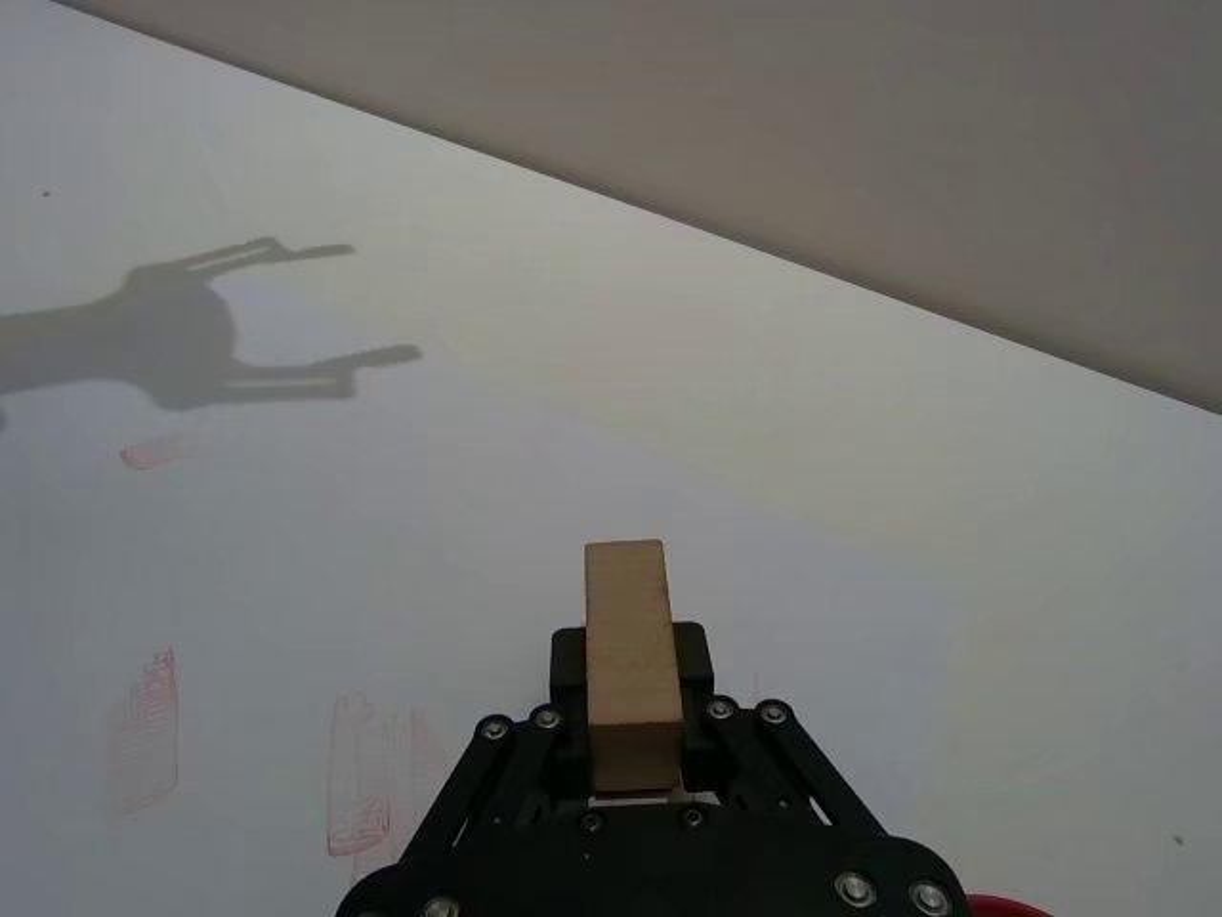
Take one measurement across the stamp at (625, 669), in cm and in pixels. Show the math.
Physical size ≈ 1.9 cm
Edges: (586, 670), (679, 668)
Size in the image = √((679 − 586)² + (670 − 668)²) = 93 px
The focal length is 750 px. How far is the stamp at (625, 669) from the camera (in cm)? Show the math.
Depth = focal length × physical size ÷ size in the image = 750 × 1.9 ÷ 93 = 15.3 cm
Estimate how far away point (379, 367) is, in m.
0.269
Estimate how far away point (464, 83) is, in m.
0.429
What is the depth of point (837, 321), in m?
0.326
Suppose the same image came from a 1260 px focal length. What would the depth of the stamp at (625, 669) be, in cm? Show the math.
Depth = focal length × physical size ÷ size in the image = 1260 × 1.9 ÷ 93 = 25.7 cm
